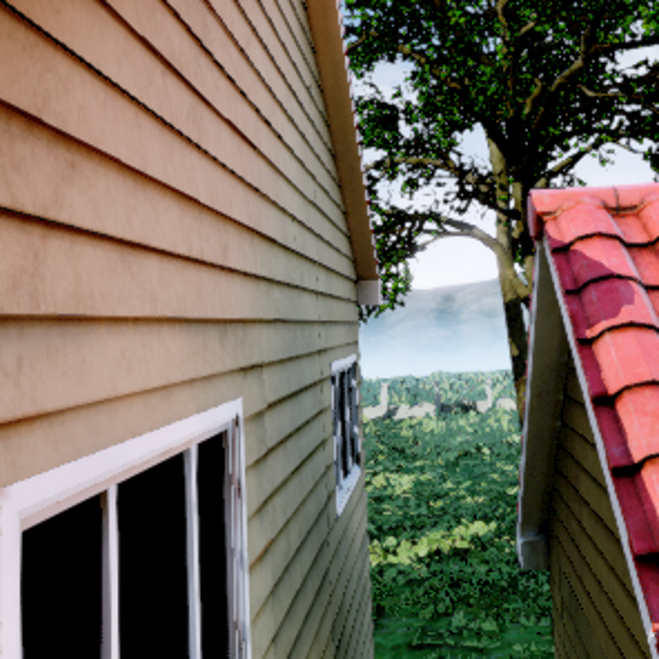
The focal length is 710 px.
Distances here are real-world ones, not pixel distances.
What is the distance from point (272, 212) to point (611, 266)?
213 centimetres

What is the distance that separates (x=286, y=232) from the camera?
4.93 metres

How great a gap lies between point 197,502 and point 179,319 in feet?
2.71

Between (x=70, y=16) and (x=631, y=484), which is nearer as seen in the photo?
(x=70, y=16)

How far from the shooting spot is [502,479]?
2566 cm

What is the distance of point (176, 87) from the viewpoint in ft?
9.63

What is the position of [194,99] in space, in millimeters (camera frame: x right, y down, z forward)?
(-581, -1029, 3155)

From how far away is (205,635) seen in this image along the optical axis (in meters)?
3.30

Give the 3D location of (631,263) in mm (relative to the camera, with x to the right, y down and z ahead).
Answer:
(1852, -407, 4140)

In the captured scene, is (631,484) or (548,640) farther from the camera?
(548,640)

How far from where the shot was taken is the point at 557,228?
458 centimetres

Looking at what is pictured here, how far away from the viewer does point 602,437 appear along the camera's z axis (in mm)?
3366

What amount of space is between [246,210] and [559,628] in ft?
18.5

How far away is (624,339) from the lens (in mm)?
3657

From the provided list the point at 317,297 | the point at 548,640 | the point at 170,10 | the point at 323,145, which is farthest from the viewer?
the point at 548,640

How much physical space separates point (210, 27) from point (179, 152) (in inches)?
33.6

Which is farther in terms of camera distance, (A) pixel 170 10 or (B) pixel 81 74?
(A) pixel 170 10

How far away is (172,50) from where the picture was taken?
9.42 feet

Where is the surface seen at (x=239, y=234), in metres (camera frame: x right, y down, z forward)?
(-0.46, -0.52, 3.83)

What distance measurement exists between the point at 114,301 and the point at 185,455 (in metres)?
0.97

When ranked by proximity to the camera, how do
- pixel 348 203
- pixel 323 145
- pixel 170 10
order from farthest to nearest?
1. pixel 348 203
2. pixel 323 145
3. pixel 170 10

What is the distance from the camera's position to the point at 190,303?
3.03 meters

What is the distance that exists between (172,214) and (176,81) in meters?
0.57
